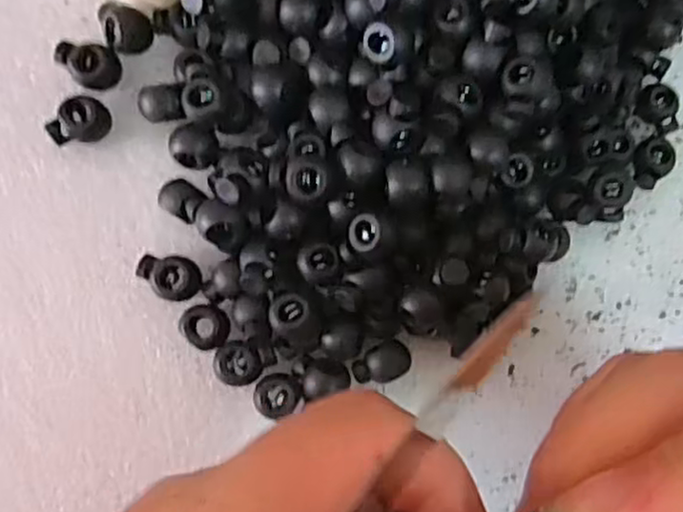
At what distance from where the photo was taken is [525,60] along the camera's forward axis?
0.22 metres

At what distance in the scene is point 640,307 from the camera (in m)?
0.25

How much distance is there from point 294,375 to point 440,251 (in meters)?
0.06

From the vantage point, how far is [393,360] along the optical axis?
0.24 metres

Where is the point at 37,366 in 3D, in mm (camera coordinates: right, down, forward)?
(-97, 37, 253)

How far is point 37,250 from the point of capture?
0.26 meters

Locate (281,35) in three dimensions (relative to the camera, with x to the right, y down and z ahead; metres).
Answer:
(-0.018, -0.073, 0.251)

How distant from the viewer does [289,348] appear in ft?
0.80

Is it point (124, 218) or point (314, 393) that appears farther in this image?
point (124, 218)

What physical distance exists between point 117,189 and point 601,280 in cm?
17.3

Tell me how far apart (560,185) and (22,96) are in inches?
7.31

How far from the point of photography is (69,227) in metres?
0.26

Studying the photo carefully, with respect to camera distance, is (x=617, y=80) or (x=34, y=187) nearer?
(x=617, y=80)

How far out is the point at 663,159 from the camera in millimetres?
252

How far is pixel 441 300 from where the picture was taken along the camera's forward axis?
0.751 ft

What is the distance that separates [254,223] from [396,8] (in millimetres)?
80

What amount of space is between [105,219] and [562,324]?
163mm

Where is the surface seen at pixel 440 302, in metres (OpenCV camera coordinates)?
(0.033, 0.015, 0.229)

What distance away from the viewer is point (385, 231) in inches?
8.79
